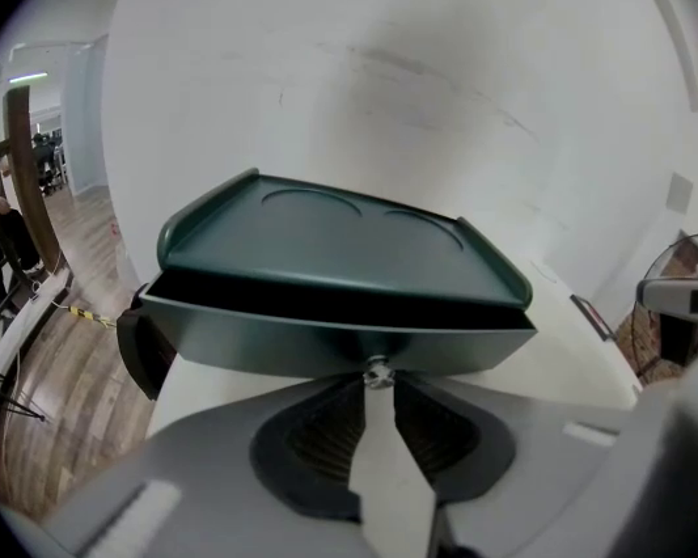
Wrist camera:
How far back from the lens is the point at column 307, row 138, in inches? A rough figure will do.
13 inches
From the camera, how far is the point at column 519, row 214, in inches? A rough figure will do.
16 inches
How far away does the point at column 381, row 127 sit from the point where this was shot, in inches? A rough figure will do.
12 inches
